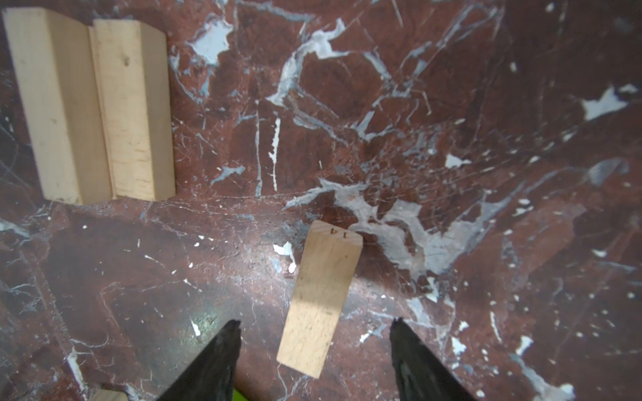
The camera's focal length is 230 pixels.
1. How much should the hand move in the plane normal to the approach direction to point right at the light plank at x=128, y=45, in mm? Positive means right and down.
-78, -100
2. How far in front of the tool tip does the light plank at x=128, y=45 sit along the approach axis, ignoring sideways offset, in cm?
5.5
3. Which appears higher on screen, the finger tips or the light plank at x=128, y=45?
the light plank at x=128, y=45
